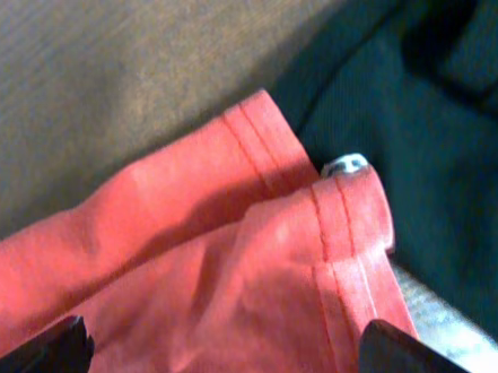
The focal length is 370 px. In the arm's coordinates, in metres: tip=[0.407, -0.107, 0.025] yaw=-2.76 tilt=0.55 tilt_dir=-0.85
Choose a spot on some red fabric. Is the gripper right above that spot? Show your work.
Red fabric: pixel (216, 261)
Spot straight below the gripper: (230, 326)
Offset right in the image: about -0.004 m
Offset up in the image: about 0.019 m
Image right, in the arm's axes = (cos(yaw), sin(yaw)) = (cos(-2.76), sin(-2.76)) = (-0.928, -0.372)
Image up, in the arm's axes = (-sin(yaw), cos(yaw)) = (0.372, -0.928)
Move = offset right * image right + offset up * image up = -0.004 * (-0.928, -0.372) + 0.019 * (0.372, -0.928) = (0.011, -0.016) m
Goal = tip + move = (0.407, -0.107) + (0.011, -0.016) = (0.418, -0.123) m
Length of the move = sqrt(0.011^2 + (-0.016)^2) = 0.019 m
Lined up (within 0.02 m)? 0.019 < 0.02, so yes
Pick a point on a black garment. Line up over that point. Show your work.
Black garment: pixel (436, 86)
Spot straight below the gripper: (230, 326)
Offset right in the image: about 0.061 m
Offset up in the image: about 0.071 m
Image right, in the arm's axes = (cos(yaw), sin(yaw)) = (cos(-2.76), sin(-2.76)) = (-0.928, -0.372)
Image up, in the arm's axes = (-sin(yaw), cos(yaw)) = (0.372, -0.928)
Move = offset right * image right + offset up * image up = 0.061 * (-0.928, -0.372) + 0.071 * (0.372, -0.928) = (-0.030, -0.089) m
Goal = tip + move = (0.407, -0.107) + (-0.030, -0.089) = (0.377, -0.196) m
Length of the move = sqrt((-0.030)^2 + (-0.089)^2) = 0.094 m
Lined up before moving (within 0.02 m)? 0.094 >= 0.02, so no
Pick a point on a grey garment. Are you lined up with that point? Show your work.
Grey garment: pixel (27, 92)
Spot straight below the gripper: (230, 326)
Offset right in the image: about -0.090 m
Offset up in the image: about 0.085 m
Image right, in the arm's axes = (cos(yaw), sin(yaw)) = (cos(-2.76), sin(-2.76)) = (-0.928, -0.372)
Image up, in the arm's axes = (-sin(yaw), cos(yaw)) = (0.372, -0.928)
Move = offset right * image right + offset up * image up = -0.090 * (-0.928, -0.372) + 0.085 * (0.372, -0.928) = (0.115, -0.045) m
Goal = tip + move = (0.407, -0.107) + (0.115, -0.045) = (0.522, -0.152) m
Length of the move = sqrt(0.115^2 + (-0.045)^2) = 0.123 m
Lined up (within 0.02 m)? 0.123 >= 0.02, so no
